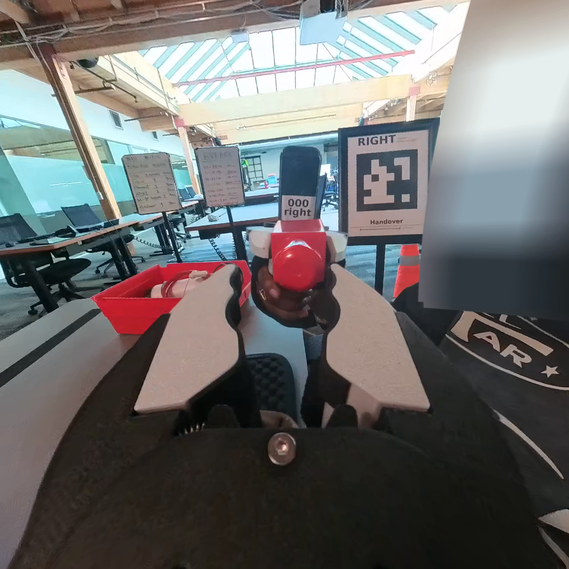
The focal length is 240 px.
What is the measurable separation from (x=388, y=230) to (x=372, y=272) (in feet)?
6.45

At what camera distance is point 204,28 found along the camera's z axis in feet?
10.37

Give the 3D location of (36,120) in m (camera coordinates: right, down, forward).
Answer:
(-4.449, -2.938, 4.284)

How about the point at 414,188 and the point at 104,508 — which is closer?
the point at 104,508

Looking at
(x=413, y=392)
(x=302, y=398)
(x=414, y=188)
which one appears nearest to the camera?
(x=413, y=392)

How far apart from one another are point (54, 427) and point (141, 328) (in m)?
0.22

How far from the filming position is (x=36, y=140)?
169.05 inches

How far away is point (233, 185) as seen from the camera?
146.9 centimetres

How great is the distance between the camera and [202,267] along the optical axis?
2.170ft

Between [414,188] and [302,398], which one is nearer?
[302,398]

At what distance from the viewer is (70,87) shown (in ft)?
11.55

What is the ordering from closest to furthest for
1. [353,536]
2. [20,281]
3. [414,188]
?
[353,536] → [414,188] → [20,281]

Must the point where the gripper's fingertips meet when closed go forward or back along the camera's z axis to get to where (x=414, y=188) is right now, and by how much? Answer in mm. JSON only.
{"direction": "forward", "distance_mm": 458}

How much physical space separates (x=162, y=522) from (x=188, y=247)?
495.6cm

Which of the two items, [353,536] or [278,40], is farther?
[278,40]

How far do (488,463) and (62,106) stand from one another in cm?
545.9

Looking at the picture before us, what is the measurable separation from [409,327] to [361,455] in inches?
1.98

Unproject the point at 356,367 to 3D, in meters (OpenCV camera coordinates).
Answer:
(0.021, 0.024, 0.071)

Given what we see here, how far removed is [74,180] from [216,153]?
5487mm

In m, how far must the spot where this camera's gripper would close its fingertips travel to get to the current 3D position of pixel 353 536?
0.12

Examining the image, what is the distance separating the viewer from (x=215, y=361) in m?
0.07

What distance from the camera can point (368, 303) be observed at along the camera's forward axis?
95 millimetres

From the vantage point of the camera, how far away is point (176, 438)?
5.2cm

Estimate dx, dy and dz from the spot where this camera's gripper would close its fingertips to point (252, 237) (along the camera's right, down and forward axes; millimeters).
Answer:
(-23, -26, 39)

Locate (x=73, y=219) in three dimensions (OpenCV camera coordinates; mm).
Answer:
(-2900, -889, 3279)

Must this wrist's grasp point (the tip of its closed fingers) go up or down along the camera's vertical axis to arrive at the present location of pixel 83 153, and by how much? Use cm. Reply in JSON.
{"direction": "up", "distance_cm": 204.4}

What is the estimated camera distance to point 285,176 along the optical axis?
0.861 feet
